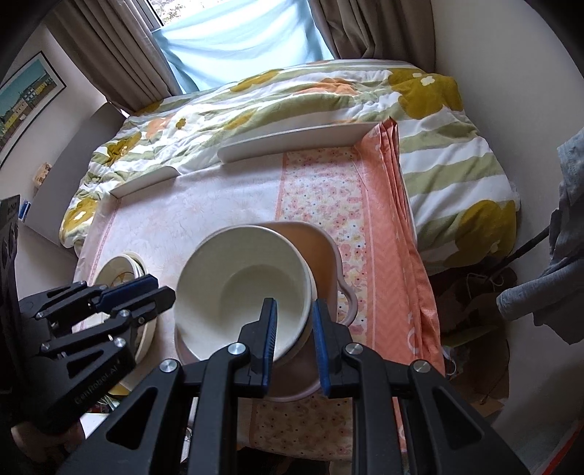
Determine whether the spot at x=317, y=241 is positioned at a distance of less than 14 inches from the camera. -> Yes
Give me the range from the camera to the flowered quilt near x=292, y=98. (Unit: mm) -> ~578 millimeters
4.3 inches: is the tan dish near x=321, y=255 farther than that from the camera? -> Yes
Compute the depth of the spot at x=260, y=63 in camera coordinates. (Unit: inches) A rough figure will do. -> ~42 inches
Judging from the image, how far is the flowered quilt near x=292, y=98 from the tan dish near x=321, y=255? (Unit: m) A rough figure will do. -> ~0.62 meters
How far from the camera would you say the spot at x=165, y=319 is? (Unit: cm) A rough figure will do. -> ~25 centimeters
